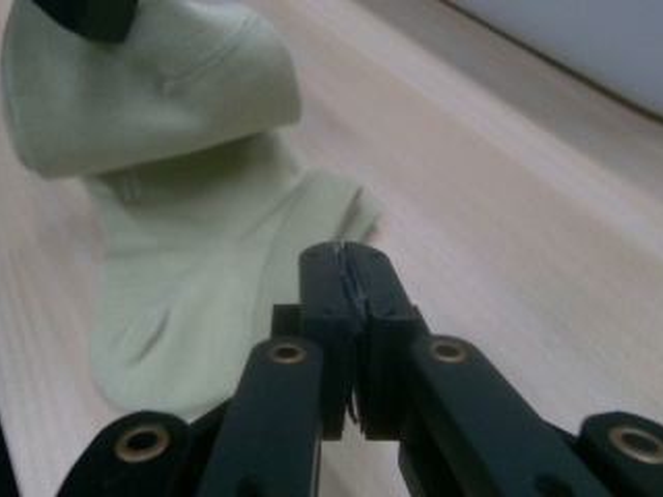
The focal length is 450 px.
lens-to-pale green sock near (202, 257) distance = 0.154 metres
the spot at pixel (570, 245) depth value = 0.152 metres
